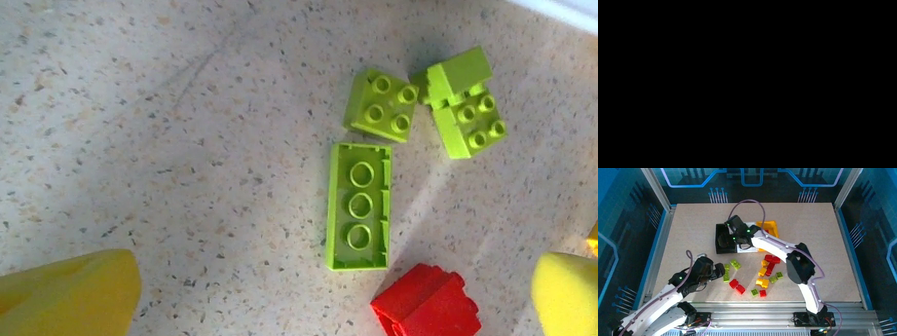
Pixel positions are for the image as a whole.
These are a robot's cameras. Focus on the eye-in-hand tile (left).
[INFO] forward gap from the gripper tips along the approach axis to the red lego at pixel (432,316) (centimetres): 6.3
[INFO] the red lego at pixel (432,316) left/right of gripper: right
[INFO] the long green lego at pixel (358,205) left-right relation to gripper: right
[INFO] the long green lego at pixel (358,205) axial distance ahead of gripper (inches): 3.9
